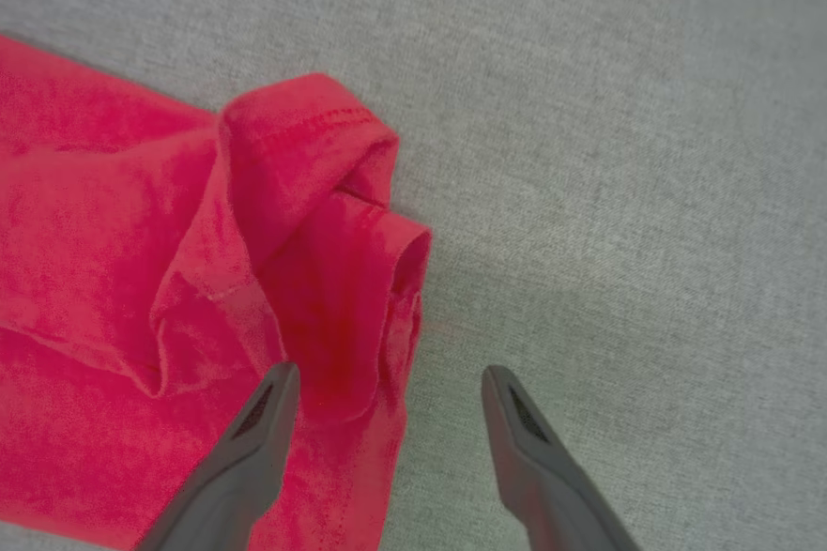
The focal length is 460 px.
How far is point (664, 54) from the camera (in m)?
0.168
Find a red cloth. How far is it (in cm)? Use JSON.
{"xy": [77, 246], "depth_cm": 12.3}
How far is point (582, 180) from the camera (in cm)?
16.0
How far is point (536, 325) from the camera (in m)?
0.156
